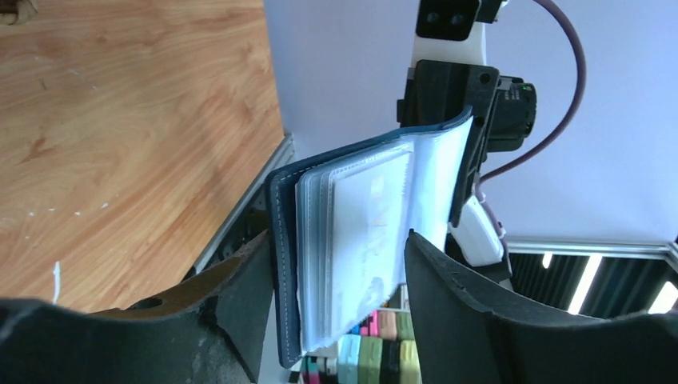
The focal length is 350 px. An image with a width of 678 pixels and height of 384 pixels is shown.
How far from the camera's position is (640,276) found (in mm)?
2612

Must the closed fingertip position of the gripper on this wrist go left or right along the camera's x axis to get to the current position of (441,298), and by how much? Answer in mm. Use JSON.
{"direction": "right", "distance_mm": 27}

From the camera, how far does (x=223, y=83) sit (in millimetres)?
495

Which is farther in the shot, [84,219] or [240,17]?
[240,17]

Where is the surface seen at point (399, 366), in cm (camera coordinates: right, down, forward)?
(60.8, 191.9, 386.8)

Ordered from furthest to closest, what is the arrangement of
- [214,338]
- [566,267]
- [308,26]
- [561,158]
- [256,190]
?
[566,267]
[561,158]
[308,26]
[256,190]
[214,338]

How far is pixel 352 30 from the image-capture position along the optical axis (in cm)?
68.0

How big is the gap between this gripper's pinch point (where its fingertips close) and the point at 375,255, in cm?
1.8

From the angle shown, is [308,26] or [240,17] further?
[308,26]

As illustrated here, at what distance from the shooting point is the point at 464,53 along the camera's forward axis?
0.27 meters

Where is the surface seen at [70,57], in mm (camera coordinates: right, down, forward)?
(-211, -106, 262)

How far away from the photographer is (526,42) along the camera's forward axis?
2.115 feet

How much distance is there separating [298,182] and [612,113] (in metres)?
0.82

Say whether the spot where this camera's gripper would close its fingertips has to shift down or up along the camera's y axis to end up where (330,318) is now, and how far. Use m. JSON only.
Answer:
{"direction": "down", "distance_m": 0.034}

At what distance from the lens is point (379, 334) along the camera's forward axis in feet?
13.51

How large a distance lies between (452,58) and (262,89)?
1.479 ft

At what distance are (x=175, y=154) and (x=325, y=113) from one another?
44.1 cm

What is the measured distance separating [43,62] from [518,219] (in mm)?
907

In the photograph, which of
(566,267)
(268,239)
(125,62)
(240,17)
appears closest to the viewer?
(268,239)

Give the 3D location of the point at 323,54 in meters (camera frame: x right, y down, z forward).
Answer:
(-0.045, -0.290, 0.712)

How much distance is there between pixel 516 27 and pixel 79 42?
669 mm

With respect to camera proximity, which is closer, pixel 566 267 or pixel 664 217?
pixel 664 217

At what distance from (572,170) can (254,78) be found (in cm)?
70.4

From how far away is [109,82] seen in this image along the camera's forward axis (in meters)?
0.30

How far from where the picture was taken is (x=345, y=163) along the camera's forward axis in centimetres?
12.4

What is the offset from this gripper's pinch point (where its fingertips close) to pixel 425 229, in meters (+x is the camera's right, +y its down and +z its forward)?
(0.044, 0.001, 0.036)

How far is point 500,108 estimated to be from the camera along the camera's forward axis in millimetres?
336
